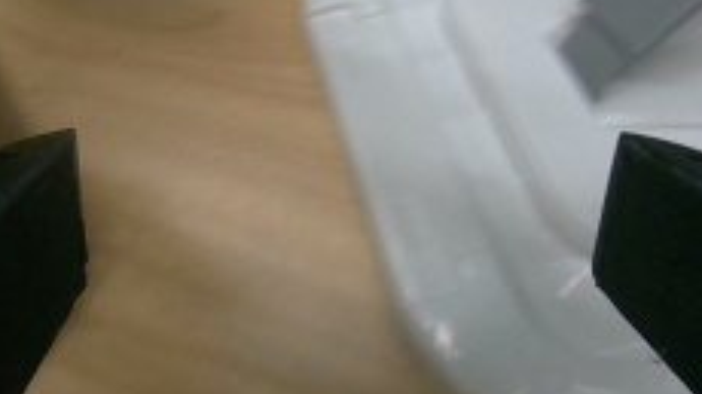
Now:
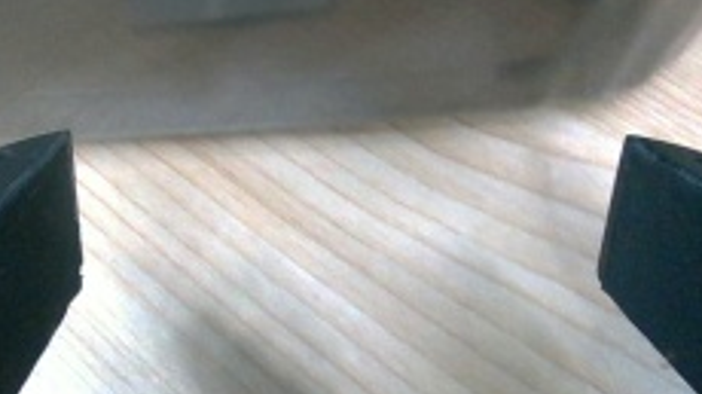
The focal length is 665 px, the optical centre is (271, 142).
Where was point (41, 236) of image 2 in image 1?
on the gripper
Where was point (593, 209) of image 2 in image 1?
out of view
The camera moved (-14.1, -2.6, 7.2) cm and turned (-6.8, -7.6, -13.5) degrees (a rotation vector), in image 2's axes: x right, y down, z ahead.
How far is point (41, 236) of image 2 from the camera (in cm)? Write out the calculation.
In image 1: it moves with the camera, so can't triangulate
Depth ~ 8.0 cm
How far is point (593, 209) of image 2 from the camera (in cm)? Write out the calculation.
In image 1: out of view, so can't triangulate
Depth ~ 12.2 cm
